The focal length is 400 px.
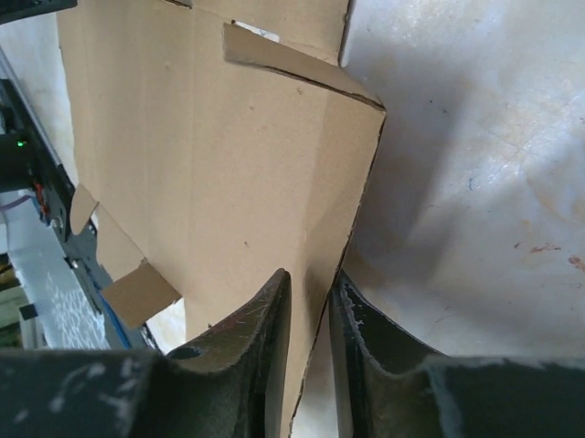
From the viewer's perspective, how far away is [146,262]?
295 mm

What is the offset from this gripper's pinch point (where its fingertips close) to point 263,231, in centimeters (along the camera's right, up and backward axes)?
(-1.9, 1.6, -3.3)

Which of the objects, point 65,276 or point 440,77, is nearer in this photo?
point 440,77

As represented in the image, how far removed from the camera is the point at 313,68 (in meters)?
0.134

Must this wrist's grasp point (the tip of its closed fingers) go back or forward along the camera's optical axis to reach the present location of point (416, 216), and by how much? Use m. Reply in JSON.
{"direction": "back", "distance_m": 0.024}

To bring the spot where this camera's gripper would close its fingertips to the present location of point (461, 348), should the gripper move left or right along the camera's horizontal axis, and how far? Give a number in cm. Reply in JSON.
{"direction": "right", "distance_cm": 4.9}

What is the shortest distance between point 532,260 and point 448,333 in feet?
0.131

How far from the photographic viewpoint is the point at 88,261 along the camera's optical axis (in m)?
0.421

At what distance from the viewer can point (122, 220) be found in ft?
1.041

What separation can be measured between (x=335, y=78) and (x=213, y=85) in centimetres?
7.4

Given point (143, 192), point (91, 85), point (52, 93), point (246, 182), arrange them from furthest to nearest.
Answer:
point (52, 93) > point (91, 85) > point (143, 192) > point (246, 182)

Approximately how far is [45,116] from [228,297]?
323 mm

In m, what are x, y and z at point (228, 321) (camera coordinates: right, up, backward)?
(-0.015, -0.024, -0.095)

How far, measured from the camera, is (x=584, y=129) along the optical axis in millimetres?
86

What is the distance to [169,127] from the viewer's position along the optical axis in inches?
8.89

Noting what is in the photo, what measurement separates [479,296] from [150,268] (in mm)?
232

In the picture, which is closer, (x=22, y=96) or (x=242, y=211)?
(x=242, y=211)

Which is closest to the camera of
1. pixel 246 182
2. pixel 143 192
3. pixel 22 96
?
pixel 246 182

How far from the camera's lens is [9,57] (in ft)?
1.498

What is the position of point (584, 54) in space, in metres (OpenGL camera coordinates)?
(0.064, 0.036, -0.082)

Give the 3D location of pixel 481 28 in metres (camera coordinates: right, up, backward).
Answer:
(0.048, 0.048, -0.096)

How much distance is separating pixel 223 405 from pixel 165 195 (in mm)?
214

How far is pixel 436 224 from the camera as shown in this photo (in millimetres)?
121

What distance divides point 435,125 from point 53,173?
429 millimetres

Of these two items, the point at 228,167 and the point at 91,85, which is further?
the point at 91,85

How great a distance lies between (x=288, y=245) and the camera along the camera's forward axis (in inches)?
6.72

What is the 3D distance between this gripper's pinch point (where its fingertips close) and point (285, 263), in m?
0.028
